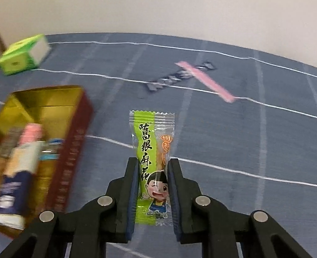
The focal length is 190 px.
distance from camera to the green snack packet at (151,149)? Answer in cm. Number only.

12.1

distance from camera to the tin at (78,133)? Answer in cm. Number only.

25.2

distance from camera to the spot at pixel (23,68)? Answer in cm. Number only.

40.3

